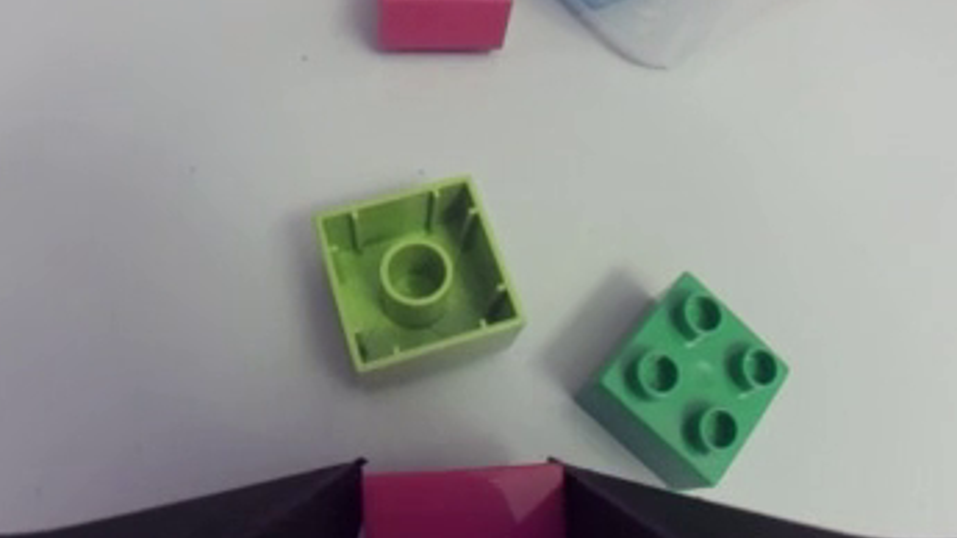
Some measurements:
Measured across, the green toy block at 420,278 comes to thirty-three millimetres.
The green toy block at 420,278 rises twenty-four millimetres from the table.
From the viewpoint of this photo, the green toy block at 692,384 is one hundred seventeen millimetres away.
